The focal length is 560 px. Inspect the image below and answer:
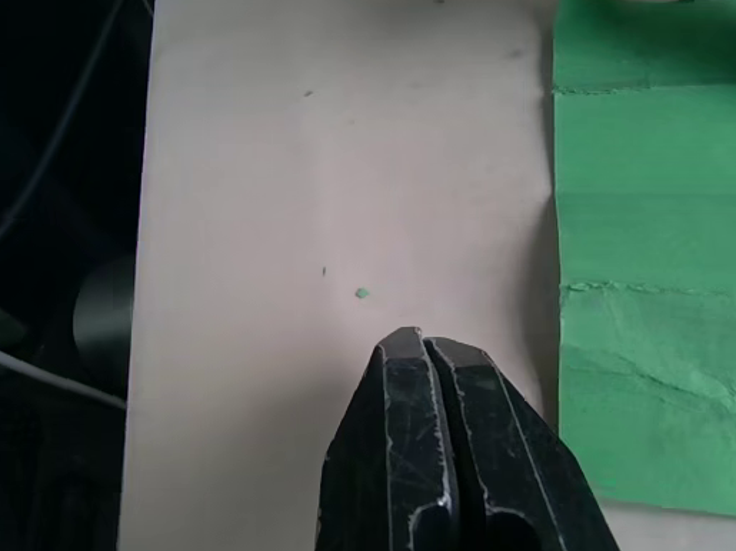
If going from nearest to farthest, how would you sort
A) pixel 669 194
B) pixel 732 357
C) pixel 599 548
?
pixel 599 548
pixel 732 357
pixel 669 194

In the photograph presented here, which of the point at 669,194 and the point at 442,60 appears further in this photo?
the point at 442,60

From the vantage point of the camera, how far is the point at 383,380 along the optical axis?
72mm

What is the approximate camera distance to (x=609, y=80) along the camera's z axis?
14.9cm

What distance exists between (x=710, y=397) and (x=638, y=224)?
41 mm

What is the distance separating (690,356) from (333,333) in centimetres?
7.5

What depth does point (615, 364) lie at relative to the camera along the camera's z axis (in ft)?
0.35

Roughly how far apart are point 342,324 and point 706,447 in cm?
7.8

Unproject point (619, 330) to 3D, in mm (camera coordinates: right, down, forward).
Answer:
(50, 11, 110)

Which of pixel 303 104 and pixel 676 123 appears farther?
pixel 303 104

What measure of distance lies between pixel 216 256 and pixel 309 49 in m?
0.08

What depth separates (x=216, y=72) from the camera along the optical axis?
0.19m

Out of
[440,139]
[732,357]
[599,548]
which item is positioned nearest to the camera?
[599,548]

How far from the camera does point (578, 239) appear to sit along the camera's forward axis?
125mm

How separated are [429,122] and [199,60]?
86 millimetres

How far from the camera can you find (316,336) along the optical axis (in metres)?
0.13

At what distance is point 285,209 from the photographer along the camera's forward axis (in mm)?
153

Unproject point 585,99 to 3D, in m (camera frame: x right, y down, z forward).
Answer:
(0.058, -0.048, 0.148)

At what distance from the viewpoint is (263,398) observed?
0.13 meters

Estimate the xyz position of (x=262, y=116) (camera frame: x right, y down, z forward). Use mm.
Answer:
(-32, -49, 173)

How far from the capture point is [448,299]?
129 mm

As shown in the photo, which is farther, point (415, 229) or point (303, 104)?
point (303, 104)

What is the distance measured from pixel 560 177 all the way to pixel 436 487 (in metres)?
0.10
